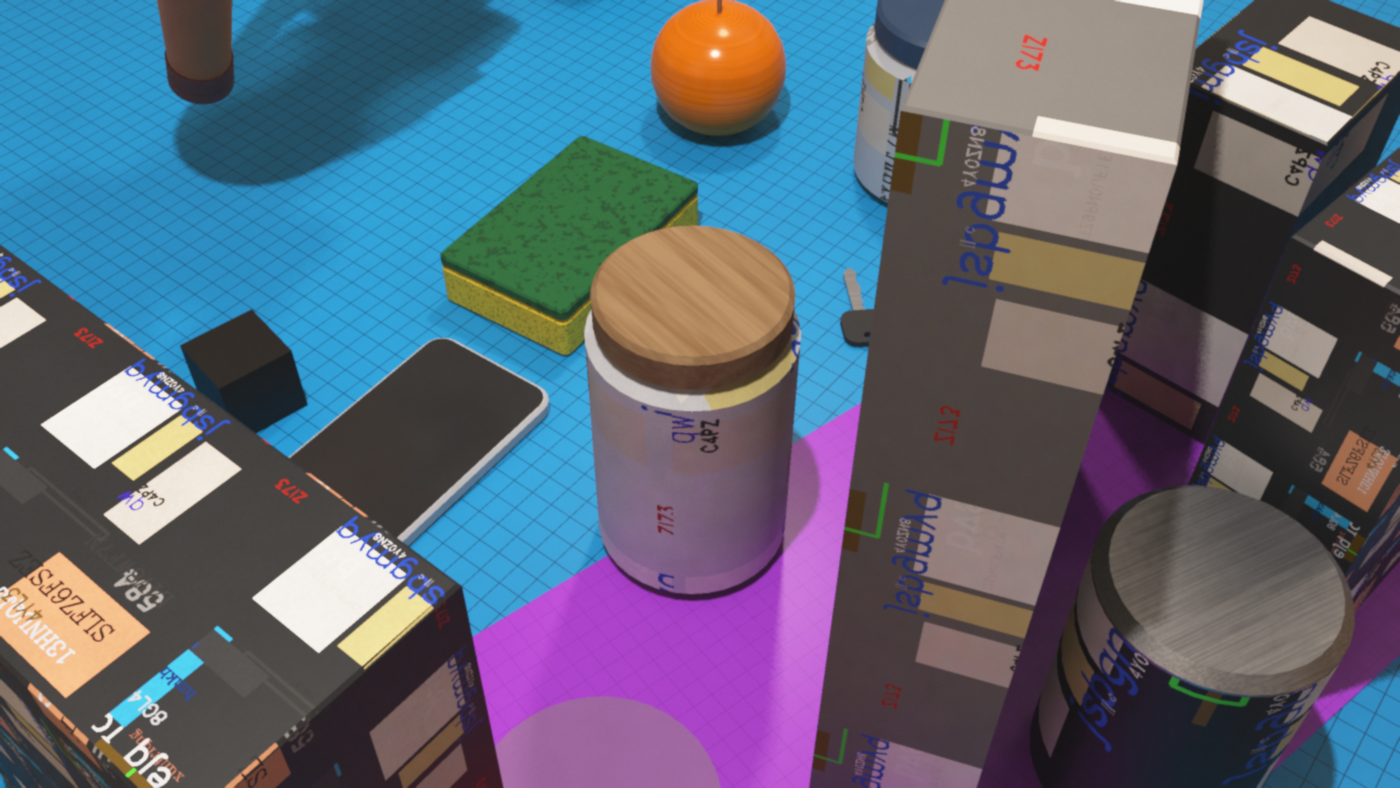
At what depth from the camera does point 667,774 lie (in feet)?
1.534

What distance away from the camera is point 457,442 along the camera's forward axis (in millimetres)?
566

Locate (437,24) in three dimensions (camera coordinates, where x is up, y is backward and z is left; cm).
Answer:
(21.5, -79.8, 15.3)

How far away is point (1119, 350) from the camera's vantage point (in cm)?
58.0

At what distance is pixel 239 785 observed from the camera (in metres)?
0.223

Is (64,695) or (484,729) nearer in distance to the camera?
(64,695)

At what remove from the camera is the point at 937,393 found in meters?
0.314

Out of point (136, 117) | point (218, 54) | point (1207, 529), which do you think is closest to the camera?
point (1207, 529)

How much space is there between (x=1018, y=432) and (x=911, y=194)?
0.225 ft

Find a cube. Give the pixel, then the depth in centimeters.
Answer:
(246, 371), 55.9 centimeters

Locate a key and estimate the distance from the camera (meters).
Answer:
[857, 316], 0.626 meters

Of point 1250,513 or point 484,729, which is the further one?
point 1250,513

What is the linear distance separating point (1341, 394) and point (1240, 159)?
13.0 centimetres

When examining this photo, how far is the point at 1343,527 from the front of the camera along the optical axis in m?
0.416

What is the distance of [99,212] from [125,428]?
0.455 m

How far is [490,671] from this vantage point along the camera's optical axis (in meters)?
0.500

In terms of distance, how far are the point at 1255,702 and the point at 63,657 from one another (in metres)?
0.300

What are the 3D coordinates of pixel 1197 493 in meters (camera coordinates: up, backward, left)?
(-0.030, -0.417, -0.151)

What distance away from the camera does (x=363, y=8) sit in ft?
2.654
